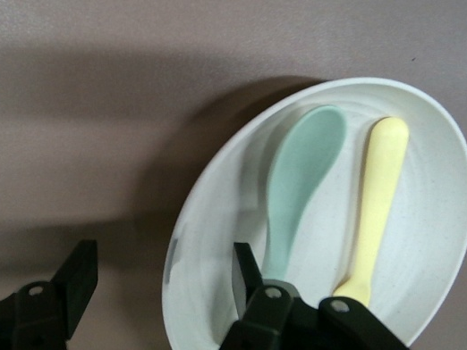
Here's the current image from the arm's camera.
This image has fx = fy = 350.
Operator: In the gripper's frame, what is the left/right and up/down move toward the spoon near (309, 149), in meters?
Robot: You'd move 0.071 m to the right and 0.057 m up.
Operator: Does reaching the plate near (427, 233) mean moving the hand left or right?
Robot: Right, that's it.
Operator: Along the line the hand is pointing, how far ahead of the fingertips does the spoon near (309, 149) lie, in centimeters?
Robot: Roughly 1.1 cm.
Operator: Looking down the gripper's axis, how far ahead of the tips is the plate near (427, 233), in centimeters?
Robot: About 5.3 cm.
